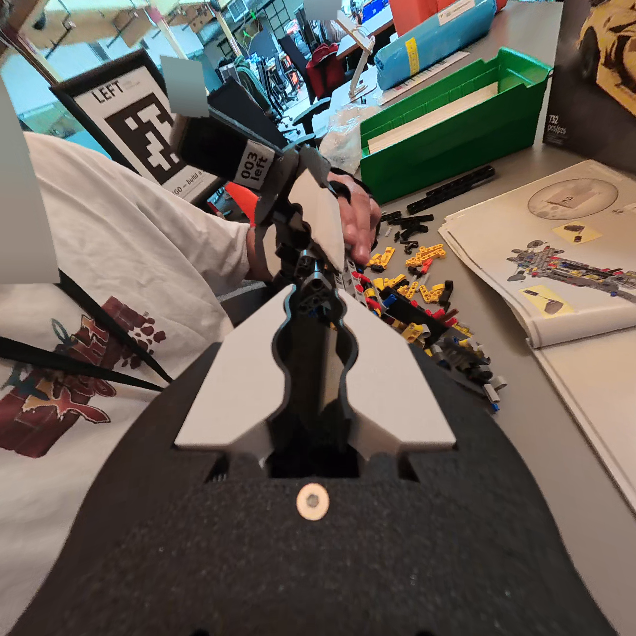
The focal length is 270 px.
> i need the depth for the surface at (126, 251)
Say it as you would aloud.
Three hundred twelve millimetres.
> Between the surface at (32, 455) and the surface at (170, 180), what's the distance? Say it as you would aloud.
Six hundred sixty-eight millimetres.
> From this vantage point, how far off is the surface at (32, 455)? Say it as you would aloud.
Two hundred eleven millimetres.
